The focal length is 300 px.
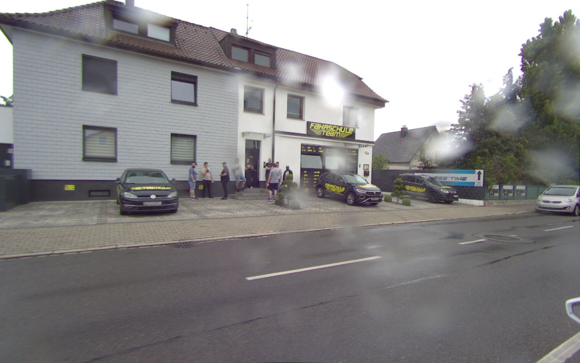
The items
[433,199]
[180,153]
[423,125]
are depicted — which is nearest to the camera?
[180,153]

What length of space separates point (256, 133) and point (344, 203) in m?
6.21

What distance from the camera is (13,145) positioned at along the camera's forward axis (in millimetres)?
11378

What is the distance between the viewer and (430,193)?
18.8 metres

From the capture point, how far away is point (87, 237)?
6649 millimetres

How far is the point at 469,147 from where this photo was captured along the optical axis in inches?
807

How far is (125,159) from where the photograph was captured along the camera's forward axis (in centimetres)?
1337

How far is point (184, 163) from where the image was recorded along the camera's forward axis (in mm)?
14753

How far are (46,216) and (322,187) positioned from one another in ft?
39.8

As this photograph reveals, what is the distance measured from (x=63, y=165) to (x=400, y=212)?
14.3m

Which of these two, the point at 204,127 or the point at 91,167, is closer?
the point at 91,167

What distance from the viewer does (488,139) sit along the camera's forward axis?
20504mm

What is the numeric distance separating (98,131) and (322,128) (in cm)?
1215

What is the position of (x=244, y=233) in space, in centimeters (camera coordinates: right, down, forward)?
(-128, 129, 799)

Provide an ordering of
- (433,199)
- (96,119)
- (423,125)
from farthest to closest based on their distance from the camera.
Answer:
(423,125) → (433,199) → (96,119)

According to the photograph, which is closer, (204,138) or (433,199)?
(204,138)

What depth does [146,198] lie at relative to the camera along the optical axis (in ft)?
30.6

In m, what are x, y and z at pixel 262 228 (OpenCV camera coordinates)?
(-0.87, 1.24, 8.55)

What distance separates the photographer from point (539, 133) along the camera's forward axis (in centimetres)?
2394

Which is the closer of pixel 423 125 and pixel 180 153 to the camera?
pixel 180 153

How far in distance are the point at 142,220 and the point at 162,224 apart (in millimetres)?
852

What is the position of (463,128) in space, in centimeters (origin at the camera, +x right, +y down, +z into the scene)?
(1232, -378, 2138)

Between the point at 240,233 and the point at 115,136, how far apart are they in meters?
8.82
